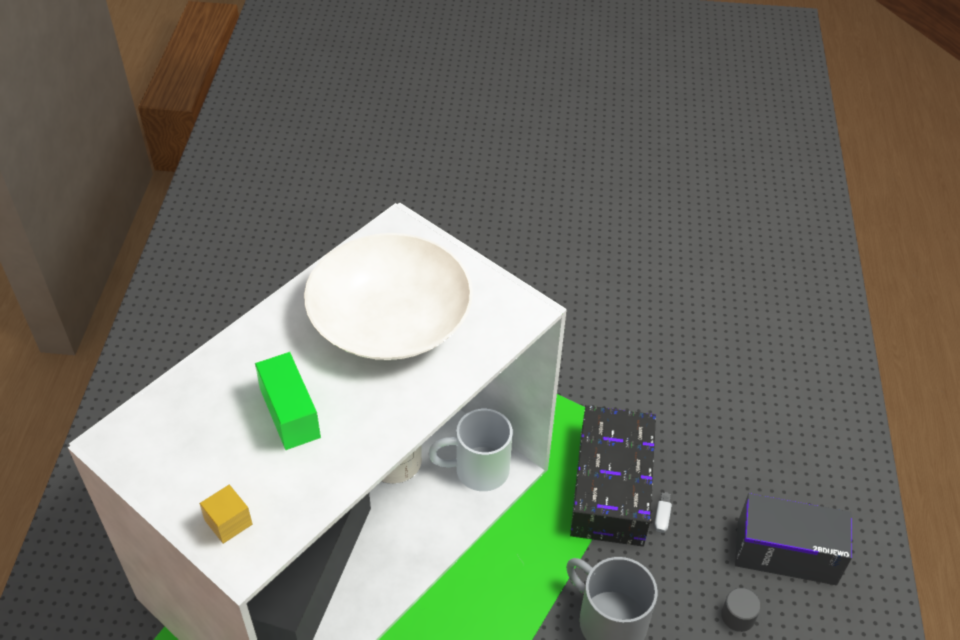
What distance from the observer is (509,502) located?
146.8 centimetres

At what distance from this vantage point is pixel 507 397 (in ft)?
4.773

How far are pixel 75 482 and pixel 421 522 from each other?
0.464m

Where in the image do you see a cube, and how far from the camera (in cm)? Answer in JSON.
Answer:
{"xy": [226, 513], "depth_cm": 104.6}

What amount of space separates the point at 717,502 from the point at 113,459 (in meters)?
0.778

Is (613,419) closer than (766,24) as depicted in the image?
Yes

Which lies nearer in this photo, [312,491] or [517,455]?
[312,491]

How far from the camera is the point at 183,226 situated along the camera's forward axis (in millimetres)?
1804

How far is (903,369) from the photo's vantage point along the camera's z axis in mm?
2753

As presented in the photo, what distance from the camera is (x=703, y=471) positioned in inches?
59.73

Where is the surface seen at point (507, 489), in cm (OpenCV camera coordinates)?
(3.6, 22.3, 148.1)

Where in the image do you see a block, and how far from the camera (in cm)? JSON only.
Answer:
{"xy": [288, 400], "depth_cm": 111.5}

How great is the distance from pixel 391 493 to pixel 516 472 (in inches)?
6.63

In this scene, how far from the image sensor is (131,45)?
3554 millimetres

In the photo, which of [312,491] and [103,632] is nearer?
[312,491]

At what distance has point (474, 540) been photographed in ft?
4.693

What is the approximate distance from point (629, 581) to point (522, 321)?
0.362 metres

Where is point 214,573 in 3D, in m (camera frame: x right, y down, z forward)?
(-0.246, 0.235, 1.042)

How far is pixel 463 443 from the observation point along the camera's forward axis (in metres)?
1.423
